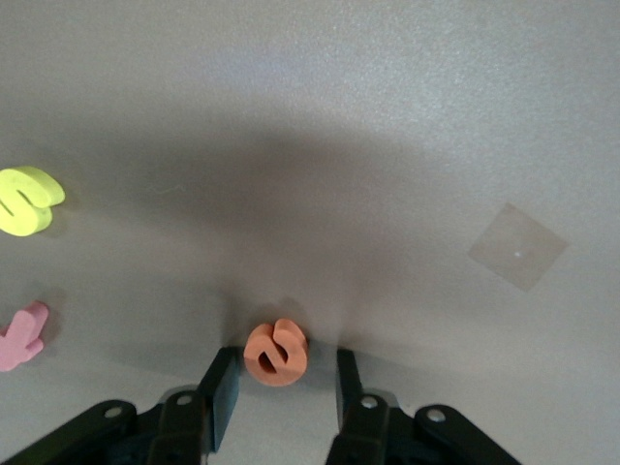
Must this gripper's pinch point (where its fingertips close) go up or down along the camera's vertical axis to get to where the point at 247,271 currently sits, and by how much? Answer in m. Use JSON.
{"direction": "up", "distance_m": 0.045}

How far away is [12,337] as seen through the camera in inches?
5.99

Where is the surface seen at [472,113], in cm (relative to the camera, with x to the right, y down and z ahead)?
(5.4, -4.1, 12.7)

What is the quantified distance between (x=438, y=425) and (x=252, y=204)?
0.305 ft

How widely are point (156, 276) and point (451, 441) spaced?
0.385 ft

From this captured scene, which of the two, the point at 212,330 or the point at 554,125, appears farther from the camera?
the point at 212,330

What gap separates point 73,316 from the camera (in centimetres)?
15.6

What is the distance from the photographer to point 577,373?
0.503ft

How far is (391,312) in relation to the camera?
0.488 ft

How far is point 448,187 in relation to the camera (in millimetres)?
134

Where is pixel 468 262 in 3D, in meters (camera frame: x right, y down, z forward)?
(0.059, 0.011, 0.142)

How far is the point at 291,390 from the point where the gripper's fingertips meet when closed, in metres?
0.008

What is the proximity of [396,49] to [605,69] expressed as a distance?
6.9 cm

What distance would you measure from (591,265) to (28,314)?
0.222m

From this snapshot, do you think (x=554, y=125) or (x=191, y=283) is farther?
(x=191, y=283)

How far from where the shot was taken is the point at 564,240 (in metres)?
0.138

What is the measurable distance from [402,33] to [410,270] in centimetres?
8.3

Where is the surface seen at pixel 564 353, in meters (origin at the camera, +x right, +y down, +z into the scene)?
(0.102, 0.048, 0.151)

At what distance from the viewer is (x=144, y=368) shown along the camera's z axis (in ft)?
0.529

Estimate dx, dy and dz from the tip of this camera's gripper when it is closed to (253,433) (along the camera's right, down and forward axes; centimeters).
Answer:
(-1.6, 3.1, 0.5)

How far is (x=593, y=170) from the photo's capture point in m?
0.131

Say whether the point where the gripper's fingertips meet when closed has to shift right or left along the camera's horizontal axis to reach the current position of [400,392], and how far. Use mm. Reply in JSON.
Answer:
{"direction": "right", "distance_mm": 48}

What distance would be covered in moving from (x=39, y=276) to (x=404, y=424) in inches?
5.92

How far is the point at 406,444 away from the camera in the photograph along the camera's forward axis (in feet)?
0.341

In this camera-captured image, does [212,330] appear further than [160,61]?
Yes
